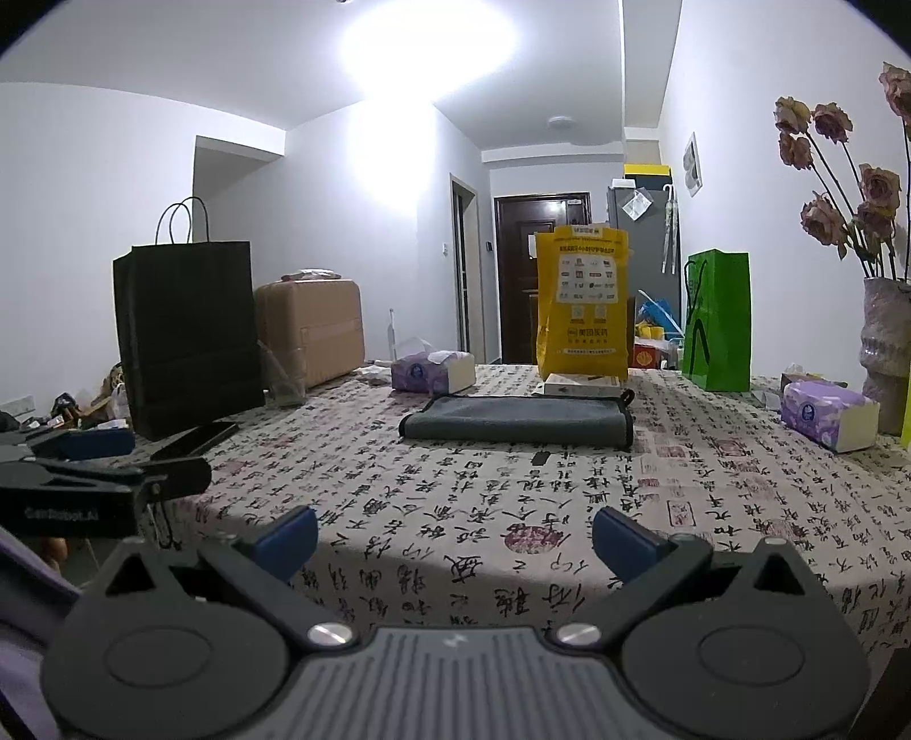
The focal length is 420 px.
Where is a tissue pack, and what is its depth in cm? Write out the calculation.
Position in the image: (438, 373)
Endpoints: (391, 373), (475, 373)
Apparent span = 475 - 391 = 84 px
Real span ≈ 16.3 cm
Depth = focal length × real span / apparent span = 420 × 16.3 / 84 = 81.5 cm
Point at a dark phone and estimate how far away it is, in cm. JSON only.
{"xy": [204, 438], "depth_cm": 55.1}
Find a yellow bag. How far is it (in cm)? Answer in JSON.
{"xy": [580, 260], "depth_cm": 73.9}
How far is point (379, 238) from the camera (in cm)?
316.6
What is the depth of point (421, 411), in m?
0.632
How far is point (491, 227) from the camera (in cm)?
483.3
